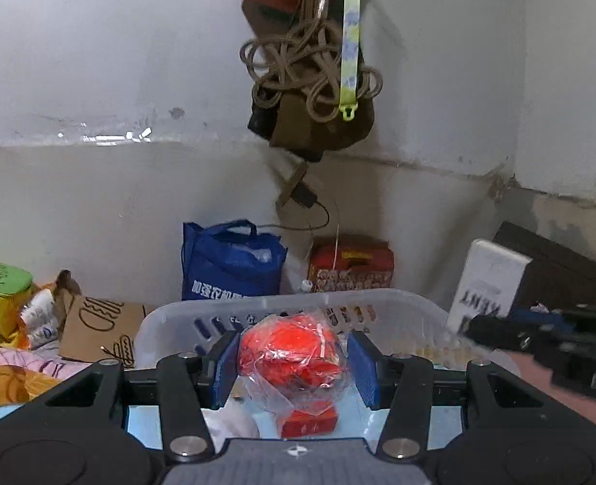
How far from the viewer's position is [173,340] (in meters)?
0.28

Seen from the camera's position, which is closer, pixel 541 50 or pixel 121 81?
pixel 121 81

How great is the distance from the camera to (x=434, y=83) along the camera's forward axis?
1.00 meters

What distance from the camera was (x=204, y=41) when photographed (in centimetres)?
78.8

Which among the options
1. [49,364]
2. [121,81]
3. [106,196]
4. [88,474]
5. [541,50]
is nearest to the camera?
[88,474]

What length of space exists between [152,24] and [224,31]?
0.19m

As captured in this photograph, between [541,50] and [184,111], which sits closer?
[184,111]

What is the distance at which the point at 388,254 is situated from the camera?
3.617ft

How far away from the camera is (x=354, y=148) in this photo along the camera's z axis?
996 mm

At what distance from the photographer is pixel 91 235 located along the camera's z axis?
84.3 centimetres

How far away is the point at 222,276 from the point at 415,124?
723mm

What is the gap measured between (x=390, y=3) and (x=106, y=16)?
0.80m

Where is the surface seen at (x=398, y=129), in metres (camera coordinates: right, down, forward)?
(0.303, -0.340, 1.016)

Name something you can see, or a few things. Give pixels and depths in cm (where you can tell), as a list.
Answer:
- red carton (352, 263): 105.5 cm
- small red box (310, 422)
- clear plastic basket (178, 318)
- blue bag (231, 263): 83.7 cm

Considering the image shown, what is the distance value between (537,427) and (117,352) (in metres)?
0.94

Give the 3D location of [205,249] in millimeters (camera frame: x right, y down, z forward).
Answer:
(-225, 17, 855)

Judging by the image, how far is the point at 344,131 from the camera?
0.74 m

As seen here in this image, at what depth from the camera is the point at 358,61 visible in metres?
0.62
